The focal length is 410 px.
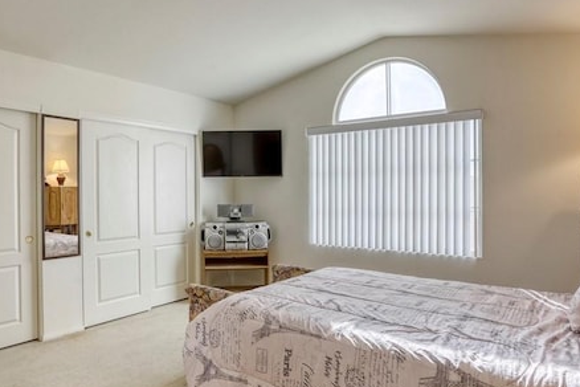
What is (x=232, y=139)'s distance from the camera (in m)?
4.83

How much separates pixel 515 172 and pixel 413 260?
3.92 feet

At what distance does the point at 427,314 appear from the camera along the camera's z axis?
2.17 metres

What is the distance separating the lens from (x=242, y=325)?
2.17 meters

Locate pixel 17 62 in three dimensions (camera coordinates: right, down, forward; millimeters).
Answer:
(-2208, -1057, 3227)

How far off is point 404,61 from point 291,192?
6.03 ft

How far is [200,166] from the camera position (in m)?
4.87

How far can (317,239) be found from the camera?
466 cm

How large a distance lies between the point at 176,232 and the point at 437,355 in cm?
356

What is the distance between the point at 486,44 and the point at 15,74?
3.97 meters

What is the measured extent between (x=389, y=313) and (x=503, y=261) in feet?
6.47

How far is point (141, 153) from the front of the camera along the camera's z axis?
4246 millimetres

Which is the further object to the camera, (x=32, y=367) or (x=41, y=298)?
(x=41, y=298)

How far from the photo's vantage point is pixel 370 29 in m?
3.84

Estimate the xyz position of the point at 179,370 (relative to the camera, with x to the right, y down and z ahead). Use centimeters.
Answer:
(-79, 125, 285)

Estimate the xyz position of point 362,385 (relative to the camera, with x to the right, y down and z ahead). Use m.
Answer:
(0.31, 0.83, 1.77)

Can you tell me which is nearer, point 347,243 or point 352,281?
point 352,281

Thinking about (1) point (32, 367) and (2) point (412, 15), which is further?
(2) point (412, 15)

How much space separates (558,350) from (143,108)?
3.95m

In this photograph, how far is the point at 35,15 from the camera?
2.76 meters

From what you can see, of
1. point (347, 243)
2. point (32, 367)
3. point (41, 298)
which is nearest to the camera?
point (32, 367)

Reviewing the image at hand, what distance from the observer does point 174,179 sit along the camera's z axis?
4619mm

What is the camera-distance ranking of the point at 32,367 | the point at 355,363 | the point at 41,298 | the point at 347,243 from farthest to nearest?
the point at 347,243
the point at 41,298
the point at 32,367
the point at 355,363
